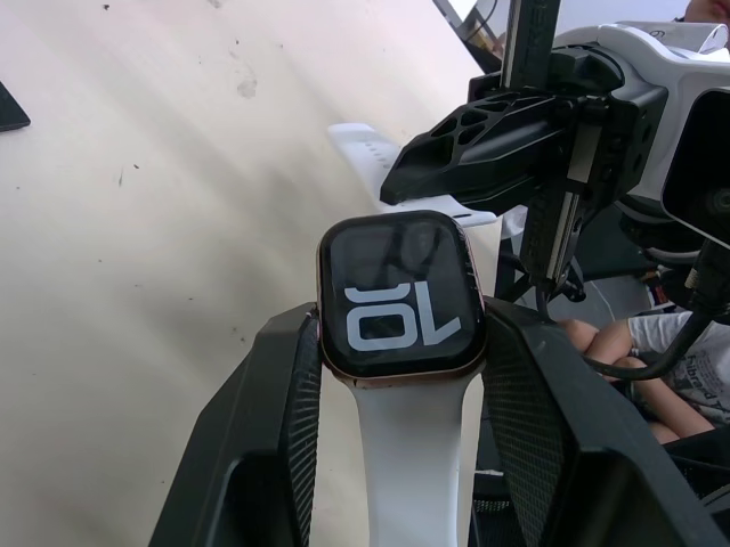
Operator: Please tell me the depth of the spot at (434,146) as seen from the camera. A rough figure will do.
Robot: The spot at (434,146) sits about 13 centimetres away.
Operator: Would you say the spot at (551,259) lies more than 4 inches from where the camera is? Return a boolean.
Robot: True
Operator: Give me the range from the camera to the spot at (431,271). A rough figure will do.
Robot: I'd say 10 centimetres.
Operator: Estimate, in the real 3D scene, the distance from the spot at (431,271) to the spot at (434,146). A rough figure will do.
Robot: Roughly 5 centimetres in a straight line.
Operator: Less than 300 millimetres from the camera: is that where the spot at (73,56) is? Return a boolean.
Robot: True
